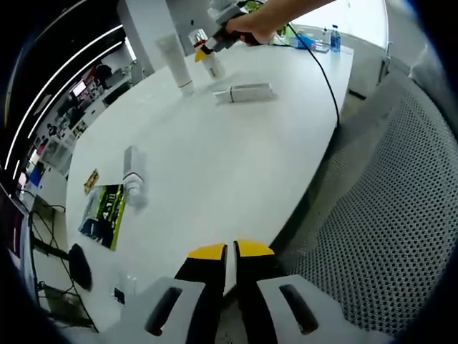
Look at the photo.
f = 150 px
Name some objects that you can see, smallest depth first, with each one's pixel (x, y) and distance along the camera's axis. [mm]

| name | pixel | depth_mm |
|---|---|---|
| white bottle | [134, 184] | 190 |
| white bottle | [260, 92] | 260 |
| white tube | [171, 64] | 282 |

